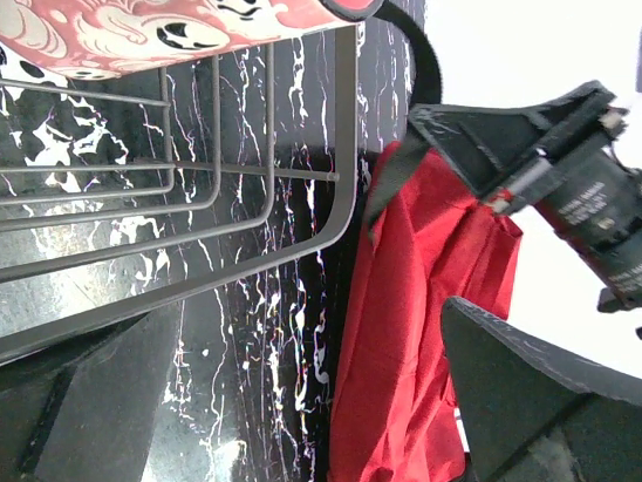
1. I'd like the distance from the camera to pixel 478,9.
68.8 cm
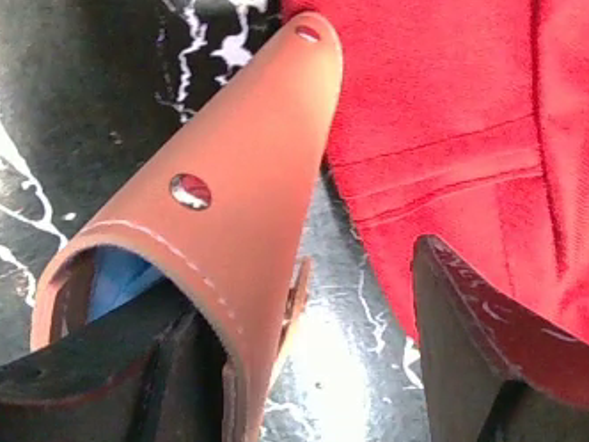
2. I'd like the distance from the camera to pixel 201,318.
10.0 cm
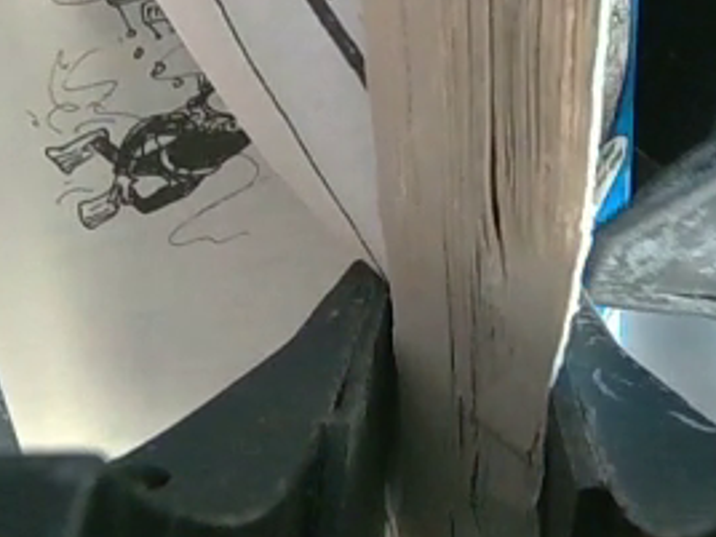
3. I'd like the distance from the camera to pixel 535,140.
9.9 cm
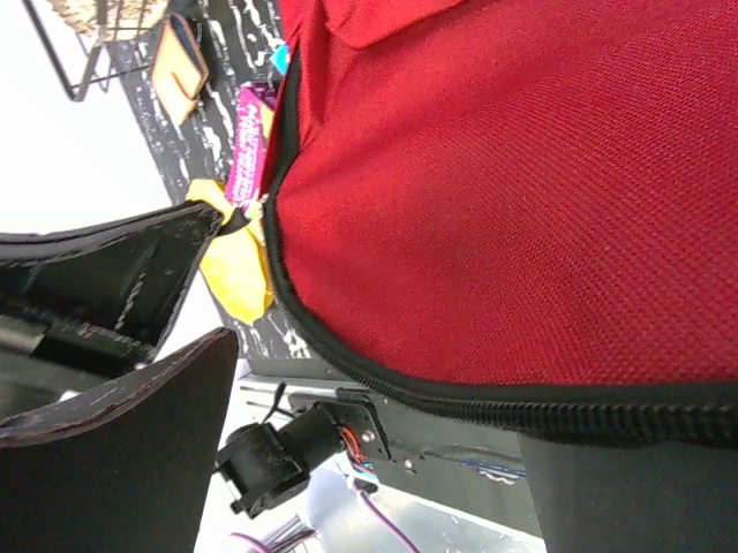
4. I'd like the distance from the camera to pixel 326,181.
20.8 cm
